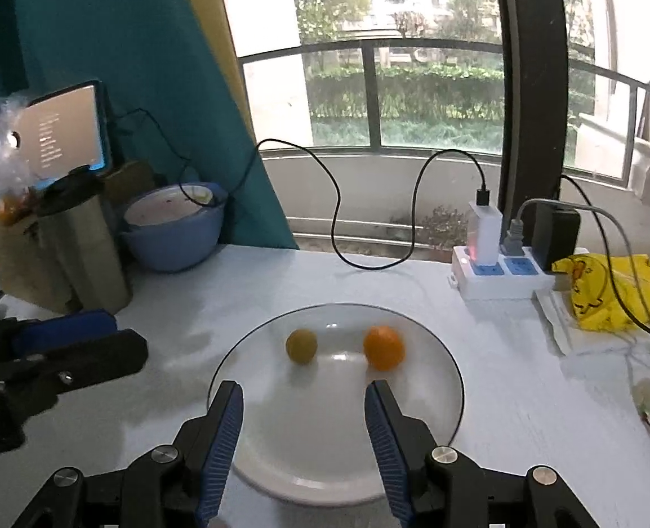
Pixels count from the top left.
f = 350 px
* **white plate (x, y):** (427, 408)
